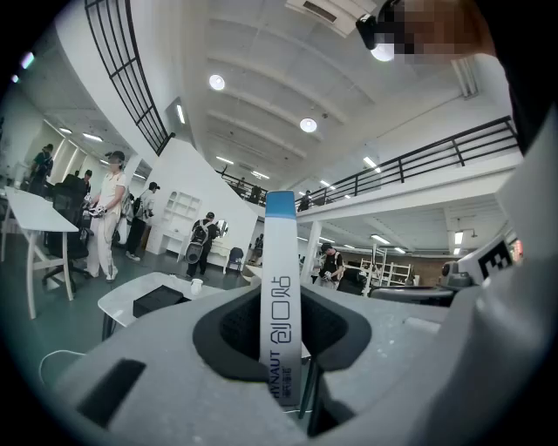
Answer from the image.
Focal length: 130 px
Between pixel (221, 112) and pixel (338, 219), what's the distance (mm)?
Looks like 7074 mm.
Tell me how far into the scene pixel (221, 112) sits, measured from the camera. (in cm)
About 506 cm.
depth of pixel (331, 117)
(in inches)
Somewhere near 171 in.
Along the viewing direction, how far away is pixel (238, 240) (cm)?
Looks like 431 cm.
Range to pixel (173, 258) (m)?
3.11 m or so.
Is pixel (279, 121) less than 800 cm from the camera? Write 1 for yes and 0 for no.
1
